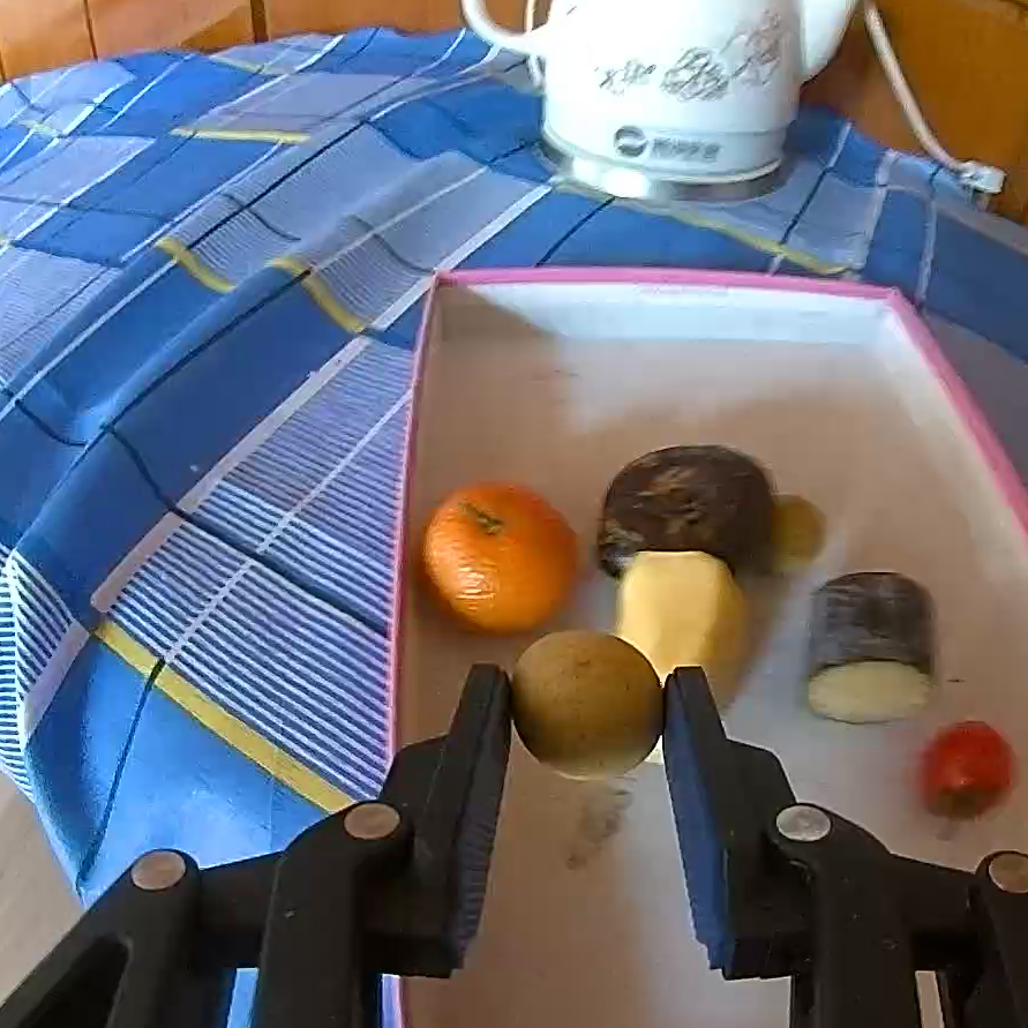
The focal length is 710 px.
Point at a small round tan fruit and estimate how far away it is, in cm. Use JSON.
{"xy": [587, 703], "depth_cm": 11.0}
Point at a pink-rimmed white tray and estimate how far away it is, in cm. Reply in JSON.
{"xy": [1018, 509], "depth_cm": 19.8}
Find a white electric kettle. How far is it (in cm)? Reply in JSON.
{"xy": [668, 40], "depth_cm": 30.1}
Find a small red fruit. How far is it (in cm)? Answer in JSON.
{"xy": [965, 765], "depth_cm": 14.8}
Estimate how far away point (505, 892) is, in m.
0.145
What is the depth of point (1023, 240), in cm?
40.9
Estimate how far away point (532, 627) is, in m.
0.176
